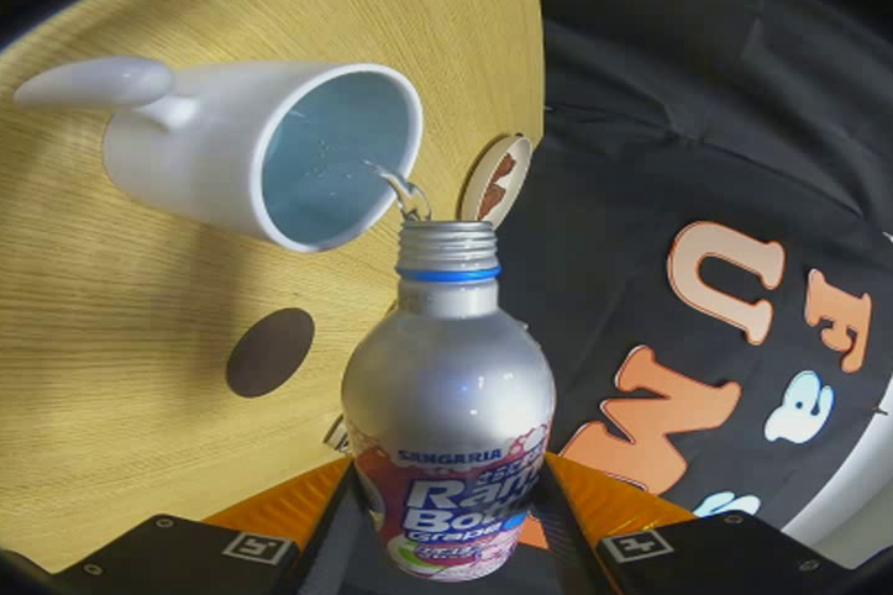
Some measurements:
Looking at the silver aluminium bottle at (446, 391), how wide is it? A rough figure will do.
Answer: 2 inches.
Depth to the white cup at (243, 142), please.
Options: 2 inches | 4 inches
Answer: 4 inches
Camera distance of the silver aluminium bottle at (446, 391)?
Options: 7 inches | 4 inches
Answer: 4 inches
